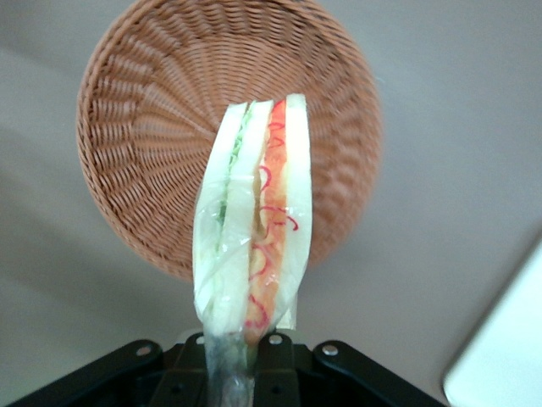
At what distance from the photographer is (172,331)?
422 millimetres

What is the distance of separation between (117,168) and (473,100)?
1.251ft

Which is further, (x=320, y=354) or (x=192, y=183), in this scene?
(x=192, y=183)

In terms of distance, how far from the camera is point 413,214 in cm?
36.9

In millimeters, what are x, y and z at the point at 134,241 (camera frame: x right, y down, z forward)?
(-145, 35, 341)

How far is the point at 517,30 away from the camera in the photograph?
32.3 cm

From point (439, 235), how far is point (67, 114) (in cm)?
44.4

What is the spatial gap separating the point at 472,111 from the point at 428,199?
101 mm

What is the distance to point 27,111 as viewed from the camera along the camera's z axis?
37.1cm

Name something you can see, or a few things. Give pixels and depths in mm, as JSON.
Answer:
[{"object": "tray", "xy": [509, 356], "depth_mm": 396}, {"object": "empty basket", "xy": [153, 126], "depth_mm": 356}, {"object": "sandwich", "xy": [255, 230], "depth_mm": 144}]

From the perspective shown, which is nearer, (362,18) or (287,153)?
(287,153)

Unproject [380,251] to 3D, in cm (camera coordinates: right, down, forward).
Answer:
(12.5, 5.0, 38.1)

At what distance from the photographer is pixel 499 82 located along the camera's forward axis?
0.334 metres

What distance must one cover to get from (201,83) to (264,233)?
25.5cm

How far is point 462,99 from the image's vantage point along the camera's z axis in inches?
13.37

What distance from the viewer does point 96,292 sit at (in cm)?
41.7

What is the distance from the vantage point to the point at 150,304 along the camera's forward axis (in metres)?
0.416

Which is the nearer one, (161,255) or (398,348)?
(161,255)
